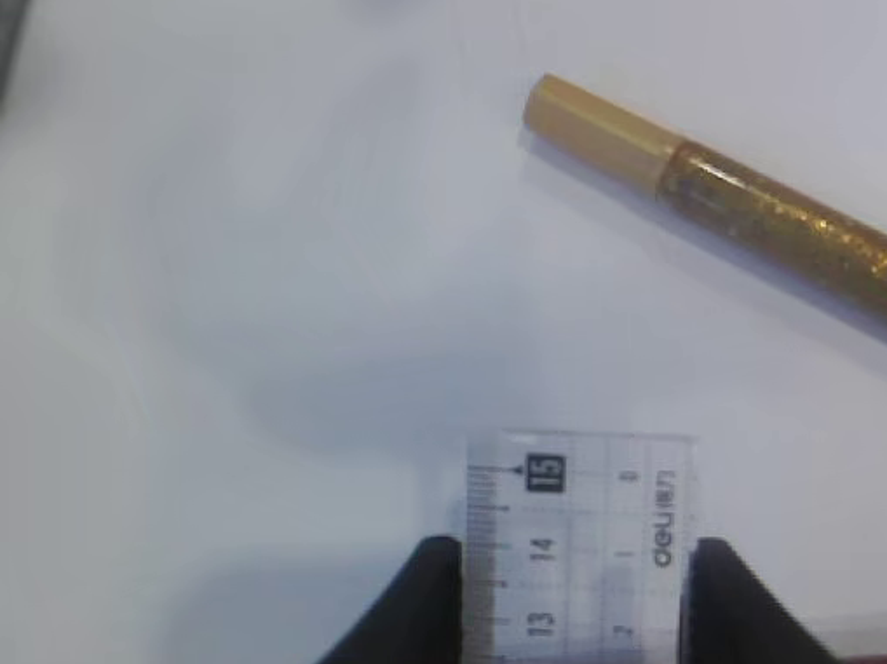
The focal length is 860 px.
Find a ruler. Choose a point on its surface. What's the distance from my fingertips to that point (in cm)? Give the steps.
Where the fingertips would meet: at (574, 600), depth ≈ 12.0 cm
Ruler: at (579, 534), depth ≈ 11.2 cm
Ahead = object depth - fingertip depth = 11.2 - 12.0 = -0.8 cm
Right of the fingertips ≈ 0.0 cm
Down from the fingertips ≈ -1.1 cm
Distance = √(ahead² + right² + down²) = √((-0.8)² + 0.0² + (-1.1)²) = 1.4 cm
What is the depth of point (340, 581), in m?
0.190
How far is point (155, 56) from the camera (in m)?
0.207
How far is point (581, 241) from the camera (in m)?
0.185
